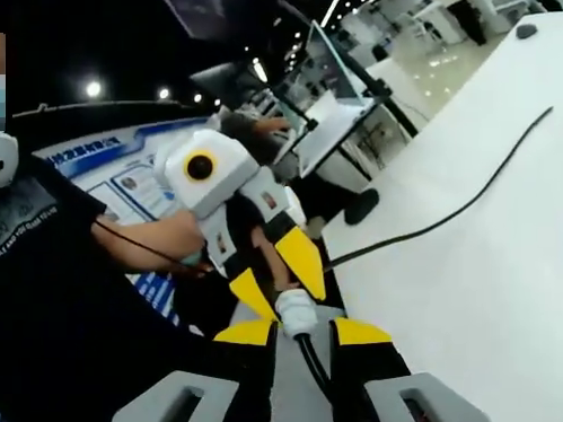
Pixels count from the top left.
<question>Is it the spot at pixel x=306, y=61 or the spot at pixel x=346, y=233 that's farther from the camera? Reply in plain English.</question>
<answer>The spot at pixel x=306, y=61, it's more distant.</answer>
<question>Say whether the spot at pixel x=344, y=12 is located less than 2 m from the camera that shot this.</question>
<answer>No.</answer>
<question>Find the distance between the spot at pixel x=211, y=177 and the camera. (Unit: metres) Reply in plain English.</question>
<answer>0.190 m, roughly.</answer>
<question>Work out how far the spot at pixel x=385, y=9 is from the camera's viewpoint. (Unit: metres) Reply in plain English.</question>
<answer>It's about 3.473 m away.</answer>
